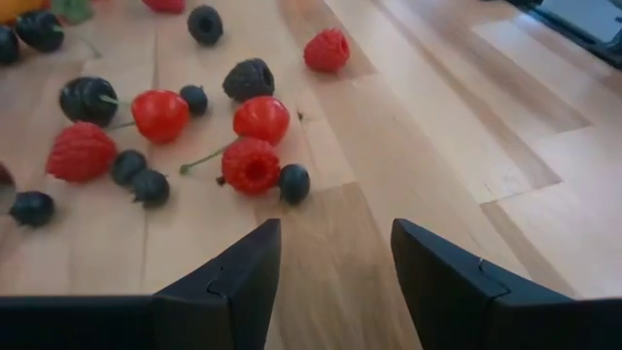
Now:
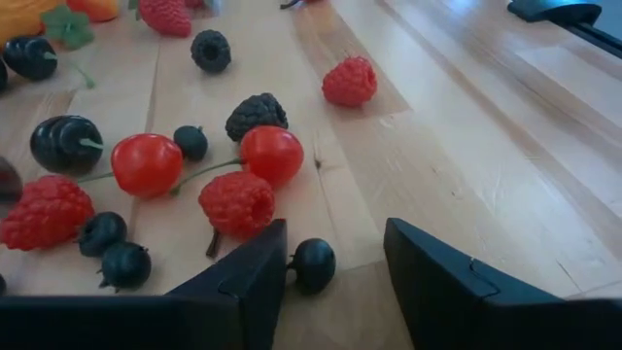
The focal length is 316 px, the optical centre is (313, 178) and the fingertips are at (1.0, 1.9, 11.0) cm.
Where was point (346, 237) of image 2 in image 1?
[324, 172]
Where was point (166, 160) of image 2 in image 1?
[176, 111]
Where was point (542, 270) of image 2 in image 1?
[470, 188]
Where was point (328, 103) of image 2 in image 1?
[309, 68]
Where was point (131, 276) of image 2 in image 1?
[156, 195]
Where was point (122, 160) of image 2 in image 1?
[140, 111]
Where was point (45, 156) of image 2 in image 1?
[72, 109]
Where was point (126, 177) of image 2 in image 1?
[144, 124]
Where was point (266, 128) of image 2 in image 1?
[259, 98]
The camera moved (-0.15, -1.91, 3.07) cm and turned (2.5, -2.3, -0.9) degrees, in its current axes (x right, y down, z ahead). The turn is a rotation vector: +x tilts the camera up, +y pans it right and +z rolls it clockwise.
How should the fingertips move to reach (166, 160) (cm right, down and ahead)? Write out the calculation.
Match in image 1: (176, 111)
Lens distortion: small
Without the rotation = (176, 111) rotated by (-2.5, 2.3, 0.9) degrees = (193, 124)
Disparity in y = 124 - 160 = -36 px
Pixels from centre = 124 - 178 = -54 px
Depth = (focal length * move down - pixels from centre * move ahead) / disparity = (316 * (-1.91) - (-54) * 3.07) / (-36) = (-603.56 - (-165.78)) / (-36) = -437.78 / (-36) = 12.2 cm
Right of the camera = (x - centre x) * depth / focal length = (166 - 313) * 12.2 / 316 = -5.7 cm
Down from the camera = (y - centre y) * depth / focal length = (160 - 178) * 12.2 / 316 = -0.7 cm
From the fingertips = (right, down, depth) - fingertips = (-5.7, -0.7, 12.2) - (1.0, 1.9, 11.0) = (-6.7, -2.6, 1.2) cm
Between the fingers? no
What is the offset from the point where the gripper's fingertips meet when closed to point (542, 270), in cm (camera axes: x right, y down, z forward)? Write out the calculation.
Match in image 1: (470, 188)
Lens distortion: small
Without the rotation = (470, 188) rotated by (-2.5, 2.3, 0.9) degrees = (486, 205)
Disparity in y = 205 - 270 = -65 px
Pixels from centre = 205 - 178 = 27 px
Depth = (focal length * move down - pixels from centre * move ahead) / disparity = (316 * (-1.91) - 27 * 3.07) / (-65) = (-603.56 - 82.89) / (-65) = -686.45 / (-65) = 10.6 cm
Right of the camera: about 7.8 cm
Down from the camera: about 3.2 cm
From the fingertips = (right, down, depth) - fingertips = (7.8, 3.2, 10.6) - (1.0, 1.9, 11.0) = (6.8, 1.3, -0.4) cm
Between the fingers? no
